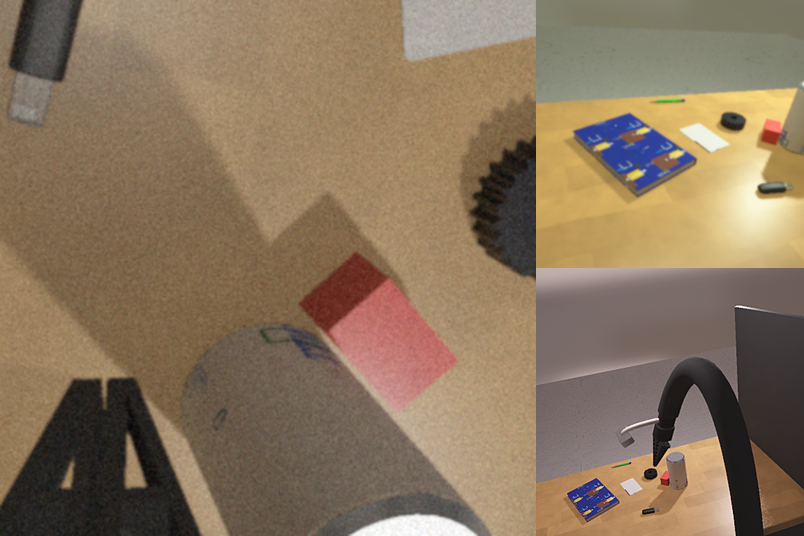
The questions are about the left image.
By what amount is the block at (378, 330) deeper than the plug at (46, 27)?
(A) 31 millimetres
(B) 52 millimetres
(B)
Need to know the nearer one: the point at (526, 457) or the can at (334, 512).
(A) the point at (526, 457)
(B) the can at (334, 512)
(B)
Between the point at (390, 501) and the point at (432, 203), how much farther out is the latter?
(A) 385 millimetres
(B) 207 millimetres
(C) 715 millimetres
(D) 112 millimetres
(D)
What is the Euclidean distance between the can at (334, 512) and the plug at (46, 27)?
(A) 102 millimetres
(B) 63 millimetres
(C) 165 millimetres
(C)
